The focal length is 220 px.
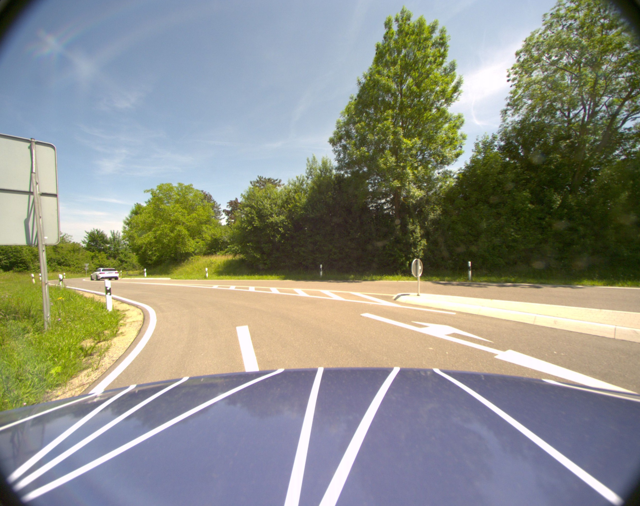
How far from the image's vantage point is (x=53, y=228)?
5.57 meters

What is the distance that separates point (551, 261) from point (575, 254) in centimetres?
105

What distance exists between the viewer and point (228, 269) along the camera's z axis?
951 inches

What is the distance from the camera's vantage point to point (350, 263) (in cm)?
1825

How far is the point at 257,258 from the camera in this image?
20.9m

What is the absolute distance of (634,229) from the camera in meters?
10.1

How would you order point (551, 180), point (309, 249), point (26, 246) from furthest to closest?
point (309, 249), point (551, 180), point (26, 246)

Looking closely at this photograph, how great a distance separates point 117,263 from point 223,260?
5353 cm

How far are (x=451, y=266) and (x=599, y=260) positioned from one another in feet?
21.0

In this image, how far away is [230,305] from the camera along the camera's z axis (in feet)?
26.2

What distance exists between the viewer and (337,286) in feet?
40.1

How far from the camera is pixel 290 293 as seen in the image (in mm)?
10312

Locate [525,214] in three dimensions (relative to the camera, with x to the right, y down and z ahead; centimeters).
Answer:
(1144, -228, 1261)

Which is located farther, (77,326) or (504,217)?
(504,217)

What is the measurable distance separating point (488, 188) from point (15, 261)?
63.0 metres

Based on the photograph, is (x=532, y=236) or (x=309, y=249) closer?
(x=532, y=236)

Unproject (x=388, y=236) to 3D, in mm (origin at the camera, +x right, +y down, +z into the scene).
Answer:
(5055, -1417, 16901)

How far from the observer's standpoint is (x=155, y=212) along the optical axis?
29496 millimetres

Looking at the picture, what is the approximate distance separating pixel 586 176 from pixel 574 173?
115 cm

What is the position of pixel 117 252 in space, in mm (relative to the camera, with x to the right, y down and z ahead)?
(-55929, -779, 61663)

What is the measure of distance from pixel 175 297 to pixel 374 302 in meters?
8.67

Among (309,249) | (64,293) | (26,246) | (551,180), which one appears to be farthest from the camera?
(309,249)

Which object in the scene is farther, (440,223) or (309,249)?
(309,249)
